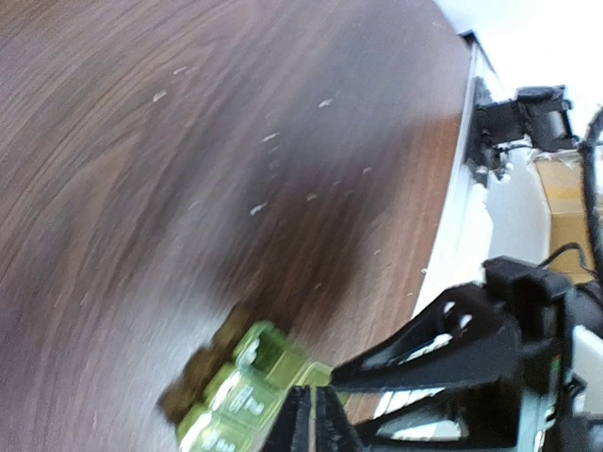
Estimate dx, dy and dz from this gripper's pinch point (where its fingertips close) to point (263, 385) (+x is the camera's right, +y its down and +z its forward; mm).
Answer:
(-27, 31, 69)

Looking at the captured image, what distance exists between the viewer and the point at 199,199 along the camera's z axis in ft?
0.560

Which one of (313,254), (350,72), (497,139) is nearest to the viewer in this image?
(313,254)

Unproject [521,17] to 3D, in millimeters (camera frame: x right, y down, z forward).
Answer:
(372, -383, 379)

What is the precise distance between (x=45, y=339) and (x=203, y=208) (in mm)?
113

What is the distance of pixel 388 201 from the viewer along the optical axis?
0.882 ft

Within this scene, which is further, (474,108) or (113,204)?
(474,108)

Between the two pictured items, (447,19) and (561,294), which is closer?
(561,294)

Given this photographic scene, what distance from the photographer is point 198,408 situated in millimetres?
151

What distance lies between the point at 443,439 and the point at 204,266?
15.2cm

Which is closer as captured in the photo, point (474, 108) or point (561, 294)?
point (561, 294)

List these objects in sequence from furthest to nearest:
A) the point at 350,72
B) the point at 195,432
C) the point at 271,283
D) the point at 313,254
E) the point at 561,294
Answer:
the point at 350,72 > the point at 313,254 > the point at 271,283 > the point at 195,432 > the point at 561,294

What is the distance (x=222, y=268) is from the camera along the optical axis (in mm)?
177

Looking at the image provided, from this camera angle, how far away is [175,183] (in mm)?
162

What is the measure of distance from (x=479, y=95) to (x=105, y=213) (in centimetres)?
50.0

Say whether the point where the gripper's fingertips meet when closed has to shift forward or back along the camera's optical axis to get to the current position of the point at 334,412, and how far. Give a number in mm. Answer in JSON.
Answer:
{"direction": "back", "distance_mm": 19}

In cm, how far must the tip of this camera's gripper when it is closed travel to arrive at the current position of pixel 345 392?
3.7

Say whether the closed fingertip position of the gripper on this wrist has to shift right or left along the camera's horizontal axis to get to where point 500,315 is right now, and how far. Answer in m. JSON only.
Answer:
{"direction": "right", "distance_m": 0.072}

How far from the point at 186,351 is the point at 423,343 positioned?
0.127m

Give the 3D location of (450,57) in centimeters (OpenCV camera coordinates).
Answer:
(20.8, -26.2, 38.6)

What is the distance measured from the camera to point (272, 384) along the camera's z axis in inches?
6.84

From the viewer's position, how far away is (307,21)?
0.737 ft

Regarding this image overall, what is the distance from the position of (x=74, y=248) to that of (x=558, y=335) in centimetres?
21.9

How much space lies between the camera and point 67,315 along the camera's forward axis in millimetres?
123

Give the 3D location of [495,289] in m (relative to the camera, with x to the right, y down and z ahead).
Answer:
(0.087, 0.025, 0.130)

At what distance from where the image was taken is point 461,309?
0.441 feet

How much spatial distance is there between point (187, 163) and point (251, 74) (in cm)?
7.8
